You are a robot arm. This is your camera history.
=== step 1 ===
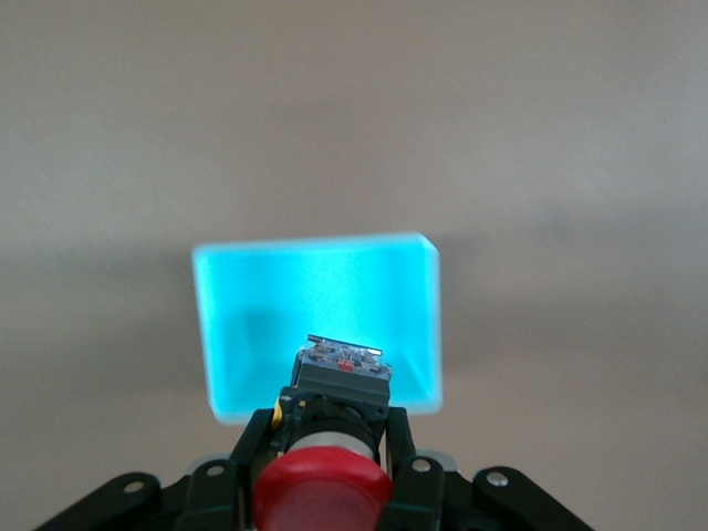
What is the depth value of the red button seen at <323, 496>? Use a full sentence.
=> The estimated depth of the red button seen at <323, 496> from the camera is 4.1 inches.
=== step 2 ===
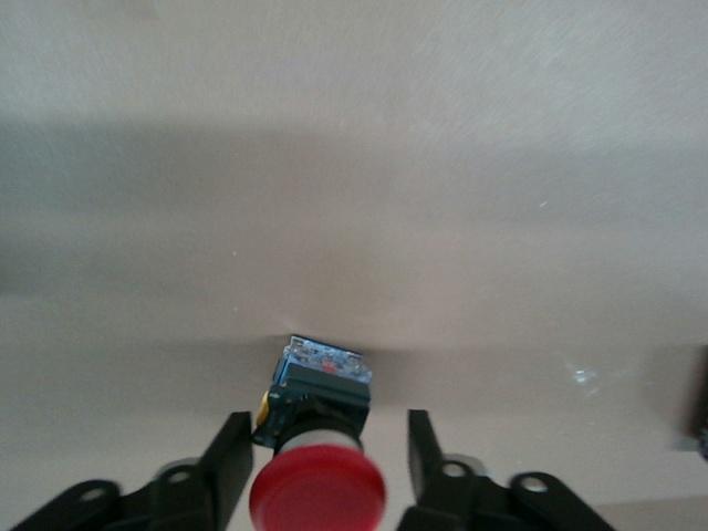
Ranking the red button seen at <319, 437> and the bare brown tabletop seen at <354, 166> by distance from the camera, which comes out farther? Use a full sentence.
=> Ranking the red button seen at <319, 437> and the bare brown tabletop seen at <354, 166> by depth, the farther comes out as the bare brown tabletop.
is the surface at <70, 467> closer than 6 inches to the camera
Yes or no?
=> no
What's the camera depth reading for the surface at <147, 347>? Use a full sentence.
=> The distance from the camera to the surface at <147, 347> is 7.1 inches.
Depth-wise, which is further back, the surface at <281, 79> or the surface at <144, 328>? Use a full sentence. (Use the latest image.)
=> Of the surface at <281, 79> and the surface at <144, 328>, the one sitting further away is the surface at <144, 328>.
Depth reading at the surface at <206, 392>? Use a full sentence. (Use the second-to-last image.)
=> The z-distance from the camera to the surface at <206, 392> is 13.3 inches.
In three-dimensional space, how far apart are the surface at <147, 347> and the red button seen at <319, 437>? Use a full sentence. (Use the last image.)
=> The segment joining the surface at <147, 347> and the red button seen at <319, 437> has a length of 3.8 inches.
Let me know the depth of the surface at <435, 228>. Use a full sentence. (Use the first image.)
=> The distance between the camera and the surface at <435, 228> comes out to 12.8 inches.
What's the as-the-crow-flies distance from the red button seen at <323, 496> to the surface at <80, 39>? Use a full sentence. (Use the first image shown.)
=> Taking depth into account, the red button seen at <323, 496> and the surface at <80, 39> are 13.7 inches apart.
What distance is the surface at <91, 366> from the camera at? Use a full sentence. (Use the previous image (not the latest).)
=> The surface at <91, 366> is at a depth of 13.1 inches.
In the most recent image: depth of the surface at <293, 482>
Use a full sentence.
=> The scene depth at the surface at <293, 482> is 4.5 inches.
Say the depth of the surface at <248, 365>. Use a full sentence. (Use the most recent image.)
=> The surface at <248, 365> appears at a camera distance of 7.3 inches.
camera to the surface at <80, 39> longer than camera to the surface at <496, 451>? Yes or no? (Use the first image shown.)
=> no
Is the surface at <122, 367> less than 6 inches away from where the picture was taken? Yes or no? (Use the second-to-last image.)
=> no
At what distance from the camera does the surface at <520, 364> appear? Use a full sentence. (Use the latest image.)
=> Relative to the camera, the surface at <520, 364> sits at a depth of 7.8 inches.
